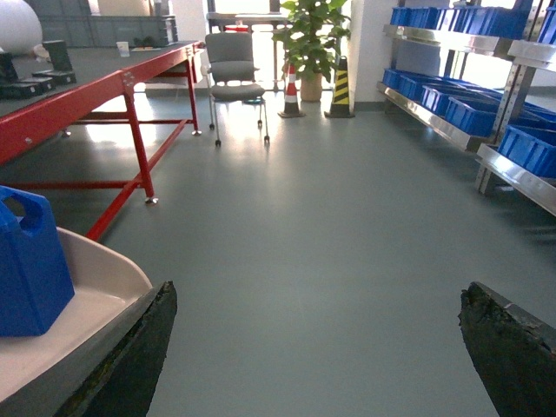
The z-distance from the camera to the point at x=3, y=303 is 222 millimeters.
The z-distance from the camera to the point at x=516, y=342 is 77 millimeters.
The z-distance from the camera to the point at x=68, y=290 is 254 millimeters.
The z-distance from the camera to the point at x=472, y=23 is 2206 millimeters.
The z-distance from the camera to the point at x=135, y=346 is 76 millimeters.
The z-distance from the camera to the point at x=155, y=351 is 87 millimeters.
